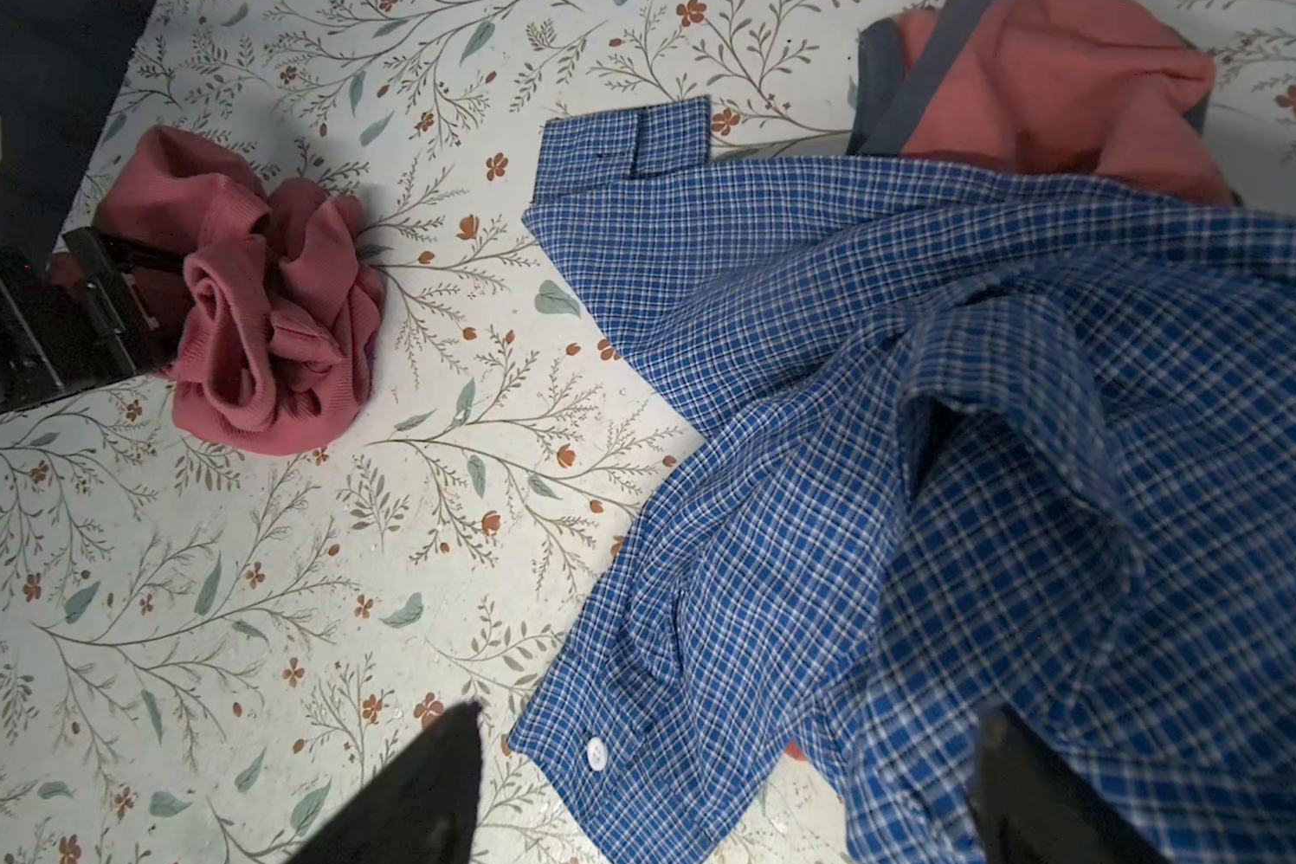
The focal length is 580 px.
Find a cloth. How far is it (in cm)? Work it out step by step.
Pixel: (1038, 77)
Opposite edges: (861, 38), (1211, 88)
Span in pixels = √((1211 - 861)² + (88 - 38)²) = 354 px
Physical span ≈ 15.0 cm
Depth = focal length · physical span / span in pixels = 580 · 15.0 / 354 = 24.6 cm
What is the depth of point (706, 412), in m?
0.27
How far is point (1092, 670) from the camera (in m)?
0.11
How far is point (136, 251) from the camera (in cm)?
29.5
